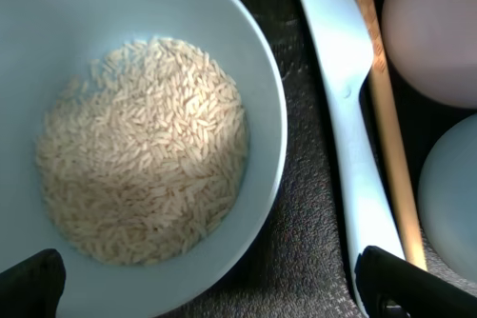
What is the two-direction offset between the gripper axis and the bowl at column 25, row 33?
0.071 m to the left, 0.062 m up
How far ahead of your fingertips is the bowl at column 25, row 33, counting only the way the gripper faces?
about 0.055 m
